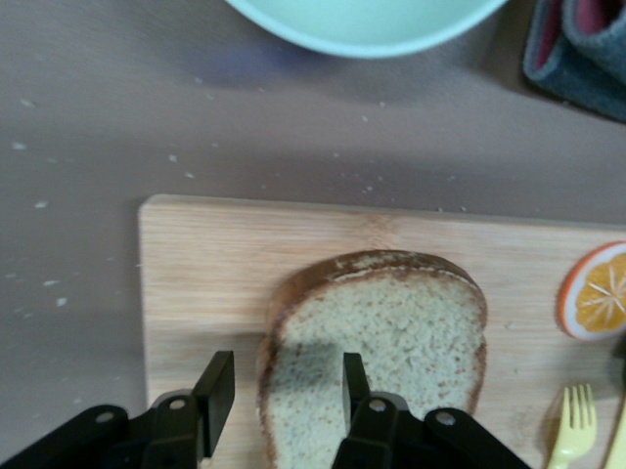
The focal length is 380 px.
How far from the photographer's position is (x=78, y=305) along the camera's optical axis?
0.170 m

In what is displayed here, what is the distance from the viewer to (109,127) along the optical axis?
0.487ft

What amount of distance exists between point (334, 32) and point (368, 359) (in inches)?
4.99

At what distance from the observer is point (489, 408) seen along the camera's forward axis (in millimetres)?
217

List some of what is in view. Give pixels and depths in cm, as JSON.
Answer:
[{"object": "cutting board", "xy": [196, 275], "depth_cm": 16.0}]

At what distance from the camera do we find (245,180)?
0.164 m

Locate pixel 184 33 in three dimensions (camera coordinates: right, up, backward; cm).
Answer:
(-5.0, 7.7, -14.2)

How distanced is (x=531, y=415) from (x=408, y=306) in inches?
5.40

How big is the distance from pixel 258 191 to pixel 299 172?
0.020 metres

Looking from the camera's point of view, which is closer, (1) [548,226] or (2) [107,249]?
(2) [107,249]

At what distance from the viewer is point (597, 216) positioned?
20.2cm

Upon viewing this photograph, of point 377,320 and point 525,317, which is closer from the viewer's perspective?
point 377,320

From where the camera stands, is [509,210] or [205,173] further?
[509,210]

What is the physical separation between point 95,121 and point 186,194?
0.144 feet

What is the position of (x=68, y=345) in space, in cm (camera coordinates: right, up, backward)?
(-11.5, -5.1, -17.6)

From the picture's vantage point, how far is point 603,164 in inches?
7.58

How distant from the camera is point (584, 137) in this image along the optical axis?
18.6 centimetres

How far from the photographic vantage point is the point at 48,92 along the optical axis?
14.1 cm
